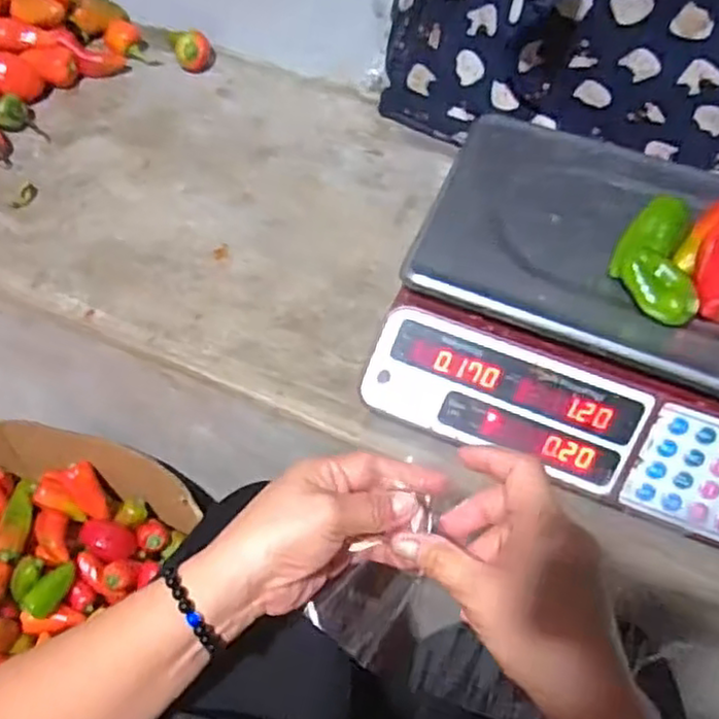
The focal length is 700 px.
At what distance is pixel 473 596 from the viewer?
1.102 feet

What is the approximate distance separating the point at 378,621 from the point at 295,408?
25.5cm

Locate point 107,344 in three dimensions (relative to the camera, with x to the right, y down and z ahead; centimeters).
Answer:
(-25.0, -1.4, 66.5)

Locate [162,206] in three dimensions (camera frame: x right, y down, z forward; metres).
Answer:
(-0.214, -0.162, 0.745)

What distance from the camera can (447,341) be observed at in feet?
1.938

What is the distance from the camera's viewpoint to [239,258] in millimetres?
722

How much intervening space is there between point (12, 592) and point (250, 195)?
1.730 ft

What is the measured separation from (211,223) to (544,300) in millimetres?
344

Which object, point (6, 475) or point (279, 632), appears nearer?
point (279, 632)

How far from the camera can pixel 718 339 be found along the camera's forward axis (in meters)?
0.593

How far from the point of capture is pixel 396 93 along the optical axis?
0.834 m

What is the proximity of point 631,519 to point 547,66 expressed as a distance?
17.41 inches

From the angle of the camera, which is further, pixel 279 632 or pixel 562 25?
pixel 562 25

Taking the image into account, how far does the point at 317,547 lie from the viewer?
362 millimetres

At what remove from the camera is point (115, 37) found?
86.5 centimetres

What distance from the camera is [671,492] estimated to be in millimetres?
575

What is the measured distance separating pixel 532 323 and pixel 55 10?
661 mm

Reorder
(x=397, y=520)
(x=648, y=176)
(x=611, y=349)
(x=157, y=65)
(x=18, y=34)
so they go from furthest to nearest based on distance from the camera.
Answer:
(x=157, y=65) > (x=18, y=34) > (x=648, y=176) > (x=611, y=349) > (x=397, y=520)

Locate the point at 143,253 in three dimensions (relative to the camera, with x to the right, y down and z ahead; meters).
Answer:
(-0.223, -0.107, 0.705)

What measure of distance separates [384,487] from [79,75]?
702 millimetres

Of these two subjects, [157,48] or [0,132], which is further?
[157,48]

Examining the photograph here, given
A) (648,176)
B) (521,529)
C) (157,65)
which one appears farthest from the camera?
(157,65)

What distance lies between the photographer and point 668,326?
57.8cm
